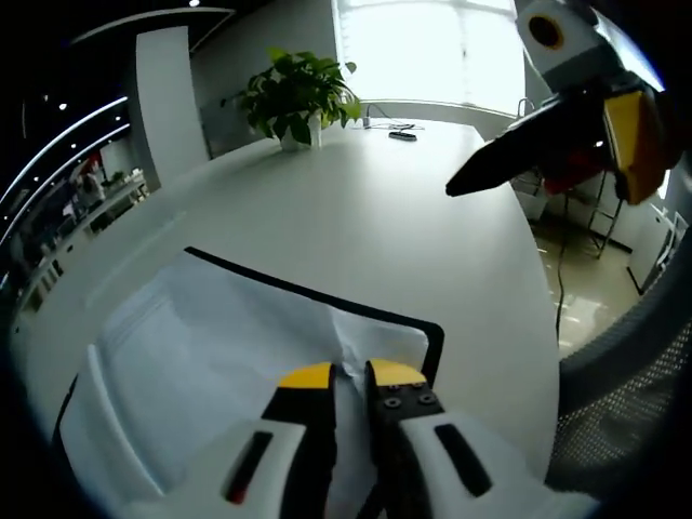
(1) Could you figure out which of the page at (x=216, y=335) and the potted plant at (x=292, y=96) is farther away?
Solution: potted plant
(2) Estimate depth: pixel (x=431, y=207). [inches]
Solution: 10.8
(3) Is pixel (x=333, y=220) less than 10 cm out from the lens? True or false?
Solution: false
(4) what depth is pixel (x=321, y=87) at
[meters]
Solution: 0.498
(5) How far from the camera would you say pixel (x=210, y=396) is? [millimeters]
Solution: 101
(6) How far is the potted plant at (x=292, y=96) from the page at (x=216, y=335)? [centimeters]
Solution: 61.5
